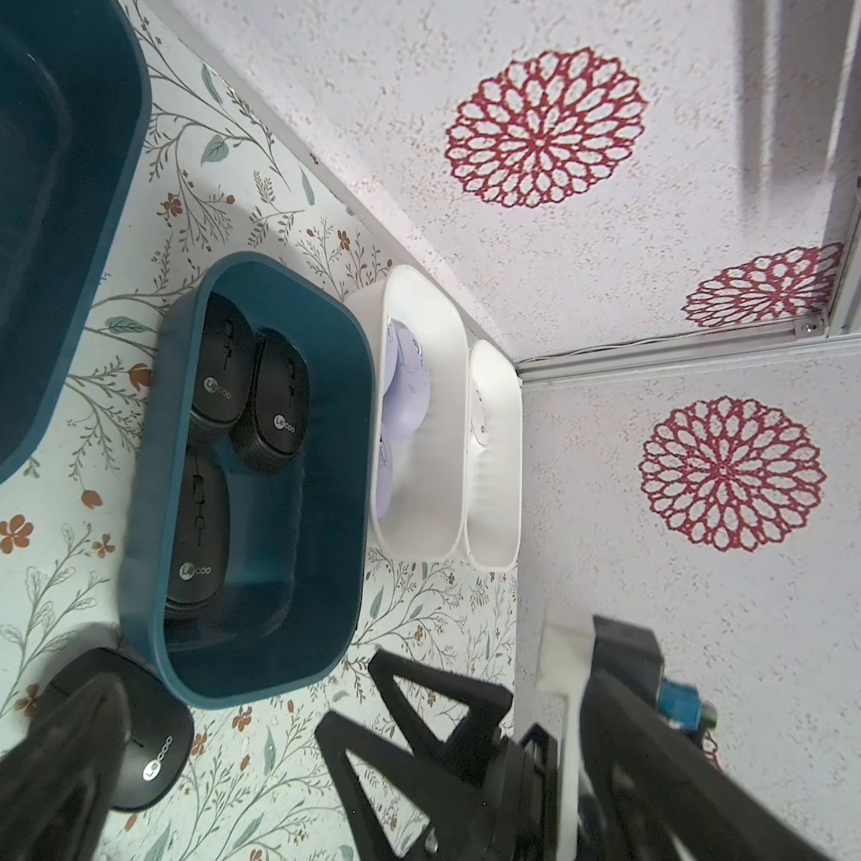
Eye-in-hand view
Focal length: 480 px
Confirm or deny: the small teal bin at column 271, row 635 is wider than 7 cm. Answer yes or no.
Yes
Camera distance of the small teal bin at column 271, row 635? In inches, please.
13.9 in
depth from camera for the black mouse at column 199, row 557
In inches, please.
11.1 in
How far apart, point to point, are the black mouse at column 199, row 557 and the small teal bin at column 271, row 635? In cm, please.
10.5 cm
